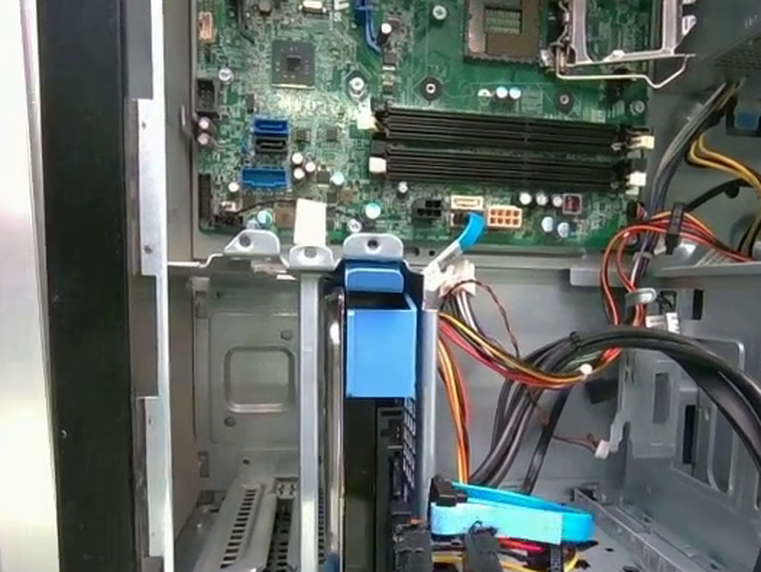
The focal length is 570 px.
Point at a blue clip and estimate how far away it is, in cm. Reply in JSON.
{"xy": [518, 516], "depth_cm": 17.8}
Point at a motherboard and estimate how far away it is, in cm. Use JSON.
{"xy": [410, 110], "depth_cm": 30.1}
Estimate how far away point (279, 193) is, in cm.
29.9
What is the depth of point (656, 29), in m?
0.311
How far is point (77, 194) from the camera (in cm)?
14.0
